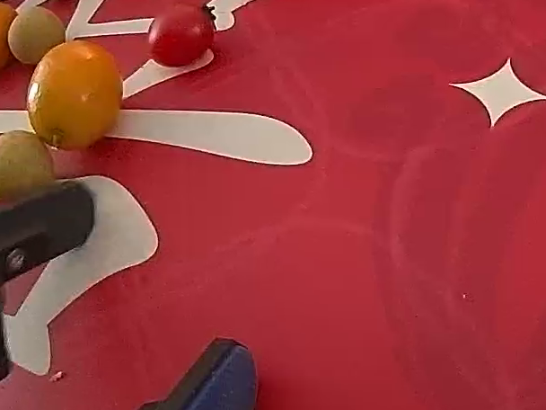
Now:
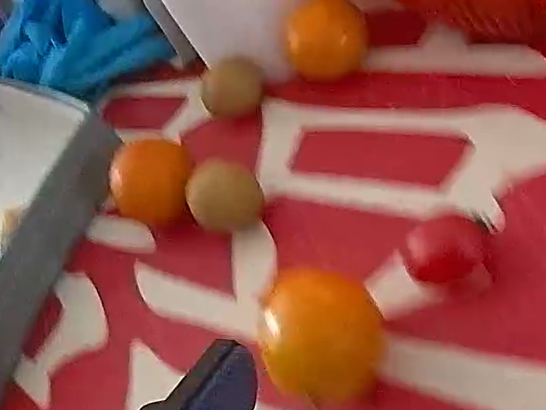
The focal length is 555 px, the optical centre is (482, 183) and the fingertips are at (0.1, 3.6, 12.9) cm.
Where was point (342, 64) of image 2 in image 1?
out of view
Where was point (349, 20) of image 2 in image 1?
out of view
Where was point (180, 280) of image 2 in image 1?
out of view
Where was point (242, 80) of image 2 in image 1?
out of view
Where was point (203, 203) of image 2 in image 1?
[18, 36]
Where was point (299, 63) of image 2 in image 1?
out of view
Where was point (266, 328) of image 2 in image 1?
[31, 98]
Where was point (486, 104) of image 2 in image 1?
out of view
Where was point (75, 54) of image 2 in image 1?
out of view
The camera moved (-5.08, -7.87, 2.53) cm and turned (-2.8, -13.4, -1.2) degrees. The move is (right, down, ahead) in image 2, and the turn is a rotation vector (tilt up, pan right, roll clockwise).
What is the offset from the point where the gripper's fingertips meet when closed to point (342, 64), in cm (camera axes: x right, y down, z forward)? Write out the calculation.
In image 1: out of view, so can't triangulate
Depth: about 20.7 cm
Right of the camera: about -5.4 cm
Down from the camera: about -4.6 cm
From the fingertips = (right, down, depth) - fingertips = (-5.4, -4.6, 20.7) - (0.1, 3.6, 12.9) = (-5.5, -8.2, 7.8) cm
If I closed now, would that point be between the fingertips? no
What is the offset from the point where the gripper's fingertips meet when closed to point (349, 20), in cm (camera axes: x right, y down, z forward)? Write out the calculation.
In image 1: out of view, so can't triangulate
Depth: about 20.3 cm
Right of the camera: about -5.1 cm
Down from the camera: about -6.3 cm
From the fingertips = (right, down, depth) - fingertips = (-5.1, -6.3, 20.3) - (0.1, 3.6, 12.9) = (-5.2, -9.9, 7.4) cm
If I closed now, would that point be between the fingertips? no
